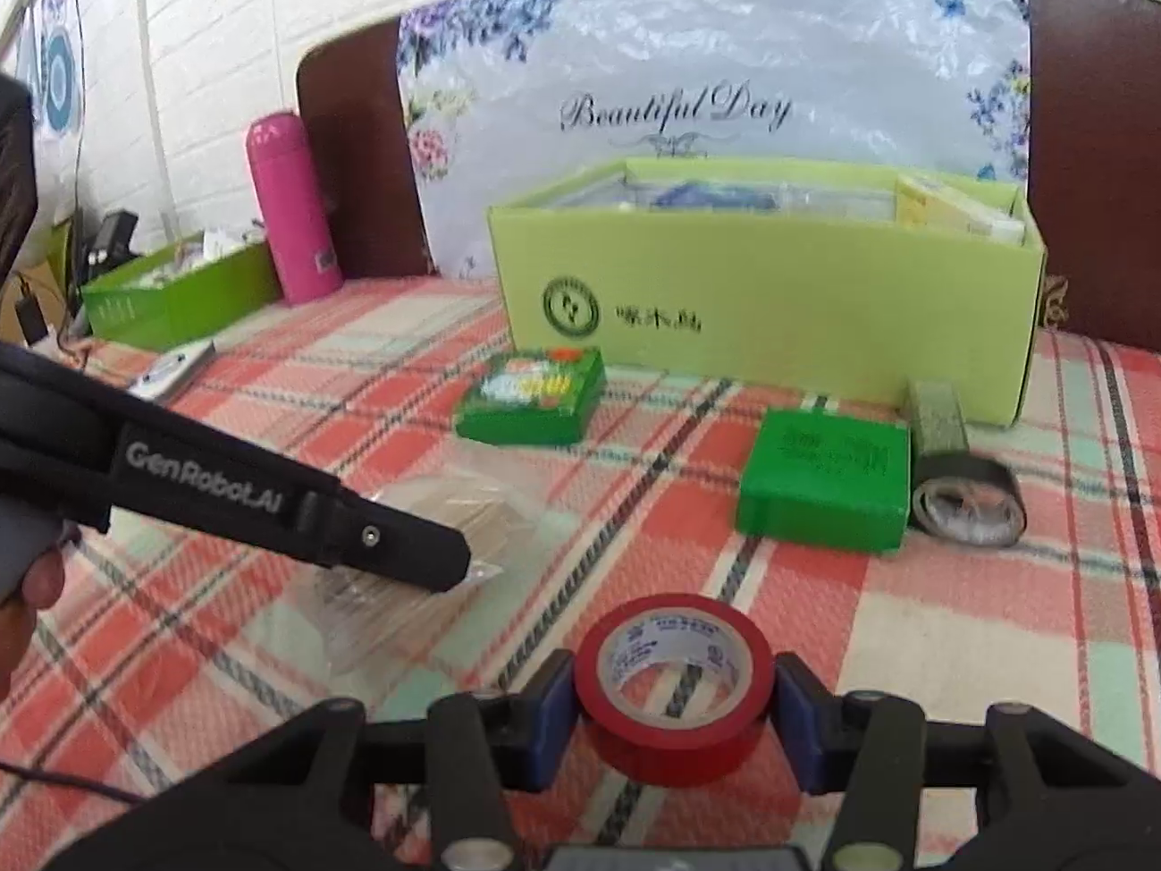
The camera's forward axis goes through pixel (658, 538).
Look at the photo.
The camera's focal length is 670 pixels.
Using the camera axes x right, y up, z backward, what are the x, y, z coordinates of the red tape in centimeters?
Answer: (-0.3, -2.7, -14.2)
